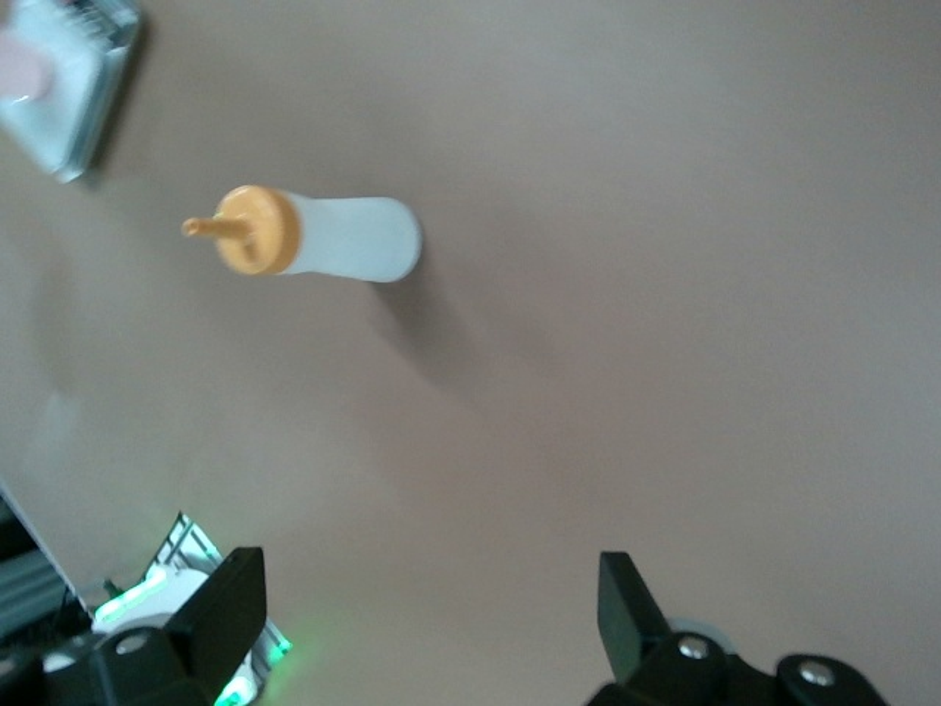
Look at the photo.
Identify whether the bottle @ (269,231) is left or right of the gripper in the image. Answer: left
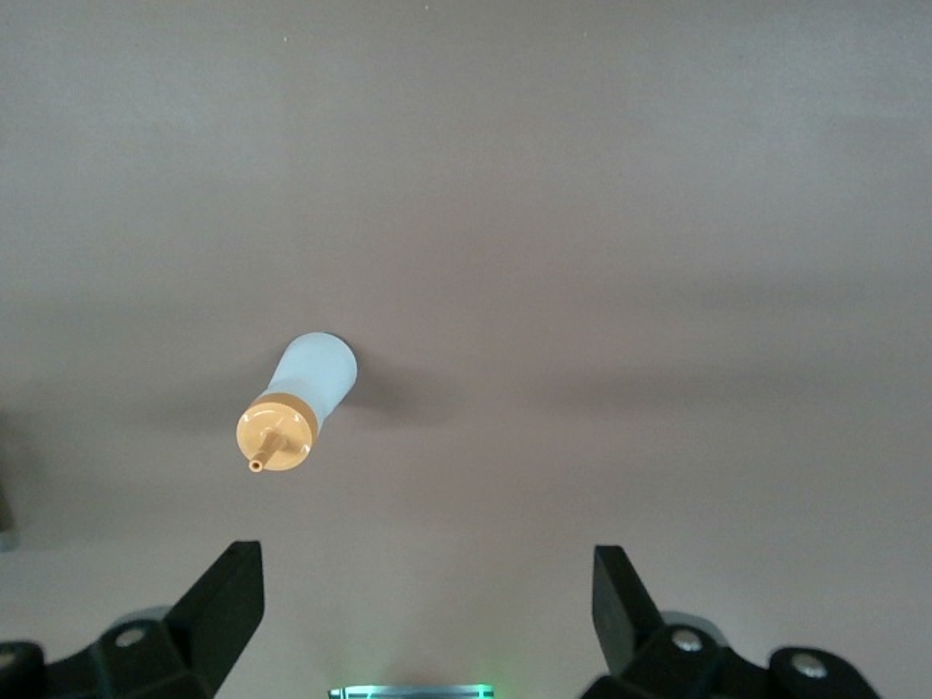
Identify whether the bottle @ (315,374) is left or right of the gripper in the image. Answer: left
